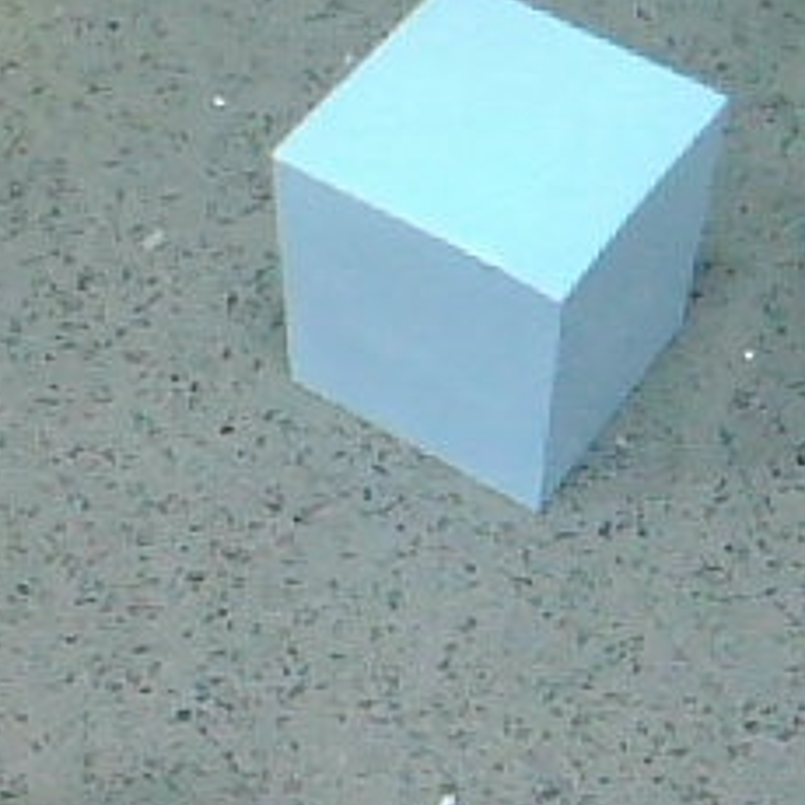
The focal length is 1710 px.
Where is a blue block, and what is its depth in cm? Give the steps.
Location: (495, 194)
Edges: (378, 421), (587, 37)
Size in the image = √((587 − 378)² + (421 − 37)²) = 437 px
Actual size ≈ 8.2 cm
Distance from the camera = focal length × actual size ÷ size in the image = 1710 × 8.2 ÷ 437 = 32.1 cm
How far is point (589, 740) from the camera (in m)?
0.309
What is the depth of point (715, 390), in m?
0.352
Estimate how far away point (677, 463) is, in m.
0.343
